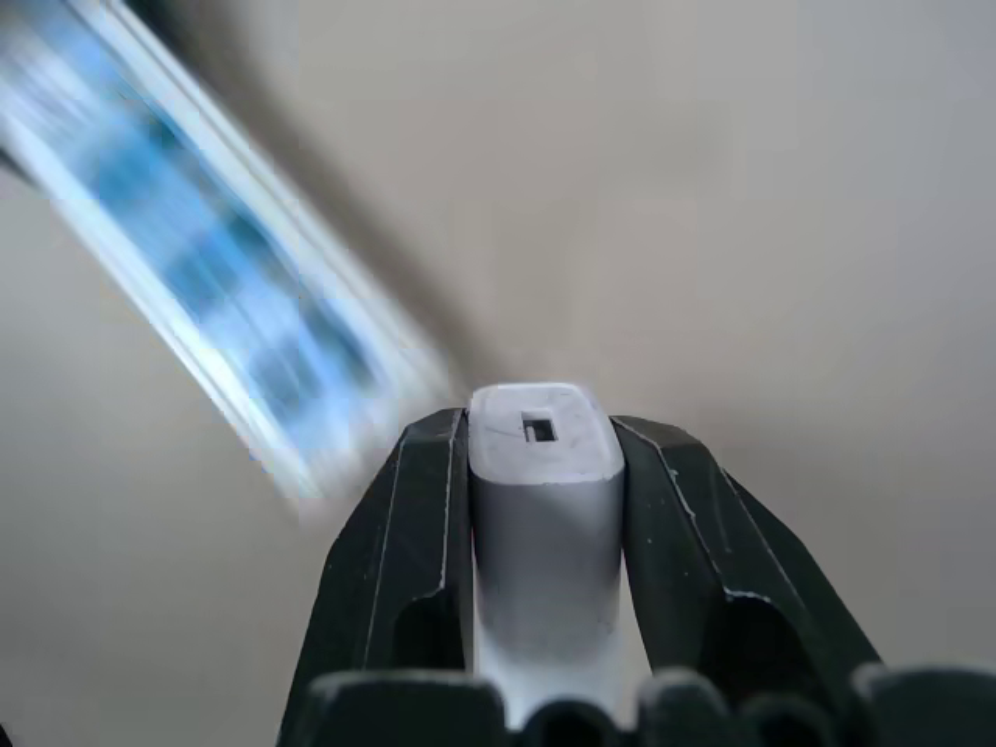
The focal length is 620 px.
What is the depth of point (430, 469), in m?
0.077
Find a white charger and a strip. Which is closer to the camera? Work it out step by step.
White charger: at (540, 515), depth ≈ 8.3 cm
Strip: at (204, 265), depth ≈ 17.2 cm
Compare the depths: 8.3 < 17.2
Closer to the camera: white charger
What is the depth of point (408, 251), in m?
0.190
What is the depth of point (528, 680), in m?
0.094
